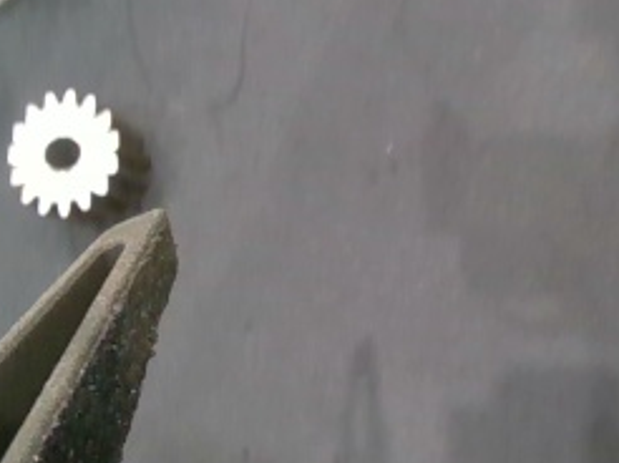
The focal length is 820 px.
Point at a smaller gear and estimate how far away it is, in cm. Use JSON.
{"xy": [81, 167], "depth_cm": 28.4}
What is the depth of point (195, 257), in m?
0.300
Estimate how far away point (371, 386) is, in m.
0.287
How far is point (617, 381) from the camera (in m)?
0.275
